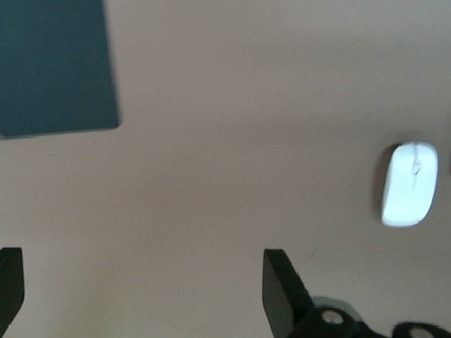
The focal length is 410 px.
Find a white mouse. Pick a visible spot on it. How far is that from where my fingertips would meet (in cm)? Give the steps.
Where the fingertips would meet: pixel (142, 270), depth: about 16.4 cm
White mouse: pixel (413, 165), depth: about 50.0 cm
Forward = object depth - fingertip depth = 50.0 - 16.4 = 33.6 cm
Right of the fingertips: about 31.4 cm
Down from the fingertips: about -0.2 cm
Distance = sqrt(forward^2 + right^2 + down^2) = sqrt(33.6^2 + 31.4^2 + (-0.2)^2) = 46.0 cm
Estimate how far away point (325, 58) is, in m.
0.492
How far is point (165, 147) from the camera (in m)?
0.522
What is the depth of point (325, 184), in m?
0.532
